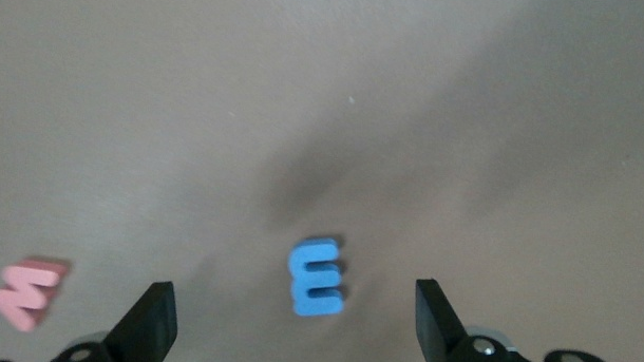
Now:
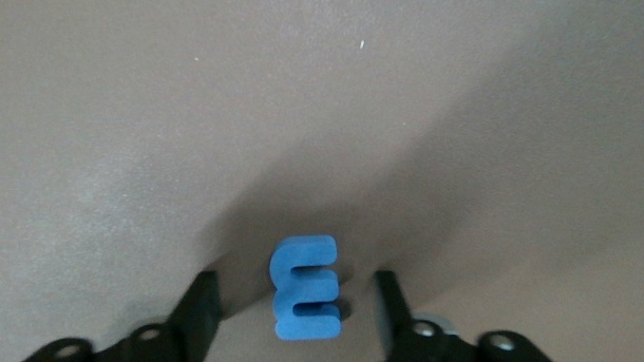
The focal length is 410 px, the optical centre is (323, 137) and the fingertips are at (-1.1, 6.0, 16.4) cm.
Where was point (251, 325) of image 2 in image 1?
[275, 305]
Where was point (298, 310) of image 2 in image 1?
[310, 294]
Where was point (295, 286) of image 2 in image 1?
[307, 276]
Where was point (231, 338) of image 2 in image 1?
[260, 316]
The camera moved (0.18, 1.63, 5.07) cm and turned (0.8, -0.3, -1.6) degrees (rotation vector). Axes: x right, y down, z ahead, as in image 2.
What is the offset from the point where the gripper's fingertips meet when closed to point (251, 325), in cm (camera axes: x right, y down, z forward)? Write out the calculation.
Match in image 1: (275, 305)
Lens distortion: small
Corrected for the turn = (275, 305) rotated by (-0.8, 0.3, 1.6) degrees = (272, 310)
Shift in x = 272 - 251 = 21 px
Pixels from centre = 272 - 323 = -51 px
Depth = (focal length × move right - pixels from centre × move ahead) / shift = (410 × 0.18 - (-51) × 5.07) / 21 = (73.8 - (-258.57)) / 21 = 332.37 / 21 = 15.8 cm
Right of the camera = (x - centre x) × depth / focal length = (251 - 323) × 15.8 / 410 = -2.8 cm
Down from the camera = (y - centre y) × depth / focal length = (325 - 137) × 15.8 / 410 = 7.2 cm
Offset = (right, down, depth) - fingertips = (-2.8, 7.2, 15.8) - (-1.1, 6.0, 16.4) = (-1.7, 1.2, -0.6) cm
Is that point where the fingertips would close? maybe
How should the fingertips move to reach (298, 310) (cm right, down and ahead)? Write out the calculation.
Match in image 1: (310, 294)
Lens distortion: small
Corrected for the turn = (310, 294) rotated by (-0.8, 0.3, 1.6) degrees = (308, 300)
Shift in x = 308 - 298 = 10 px
Pixels from centre = 308 - 323 = -15 px
Depth = (focal length × move right - pixels from centre × move ahead) / shift = (410 × 0.18 - (-15) × 5.07) / 10 = (73.8 - (-76.05)) / 10 = 149.85 / 10 = 15.0 cm
Right of the camera = (x - centre x) × depth / focal length = (298 - 323) × 15.0 / 410 = -0.9 cm
Down from the camera = (y - centre y) × depth / focal length = (310 - 137) × 15.0 / 410 = 6.3 cm
Offset = (right, down, depth) - fingertips = (-0.9, 6.3, 15.0) - (-1.1, 6.0, 16.4) = (0.2, 0.3, -1.4) cm
Is that point where the fingertips would close? yes
